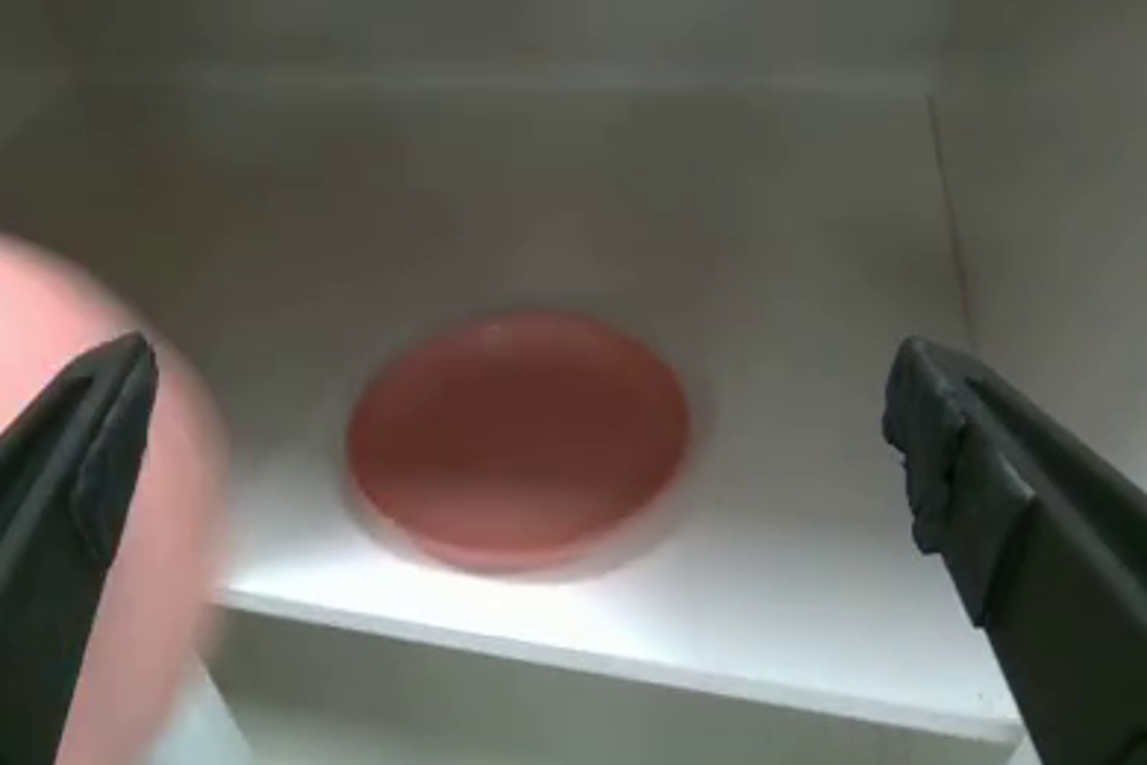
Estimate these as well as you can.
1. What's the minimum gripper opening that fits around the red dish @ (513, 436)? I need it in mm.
About 159mm
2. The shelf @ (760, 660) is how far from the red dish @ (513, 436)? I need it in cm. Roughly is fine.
About 15cm
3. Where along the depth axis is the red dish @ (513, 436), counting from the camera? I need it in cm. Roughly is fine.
About 45cm
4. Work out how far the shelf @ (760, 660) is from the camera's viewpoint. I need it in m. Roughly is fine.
About 0.37m
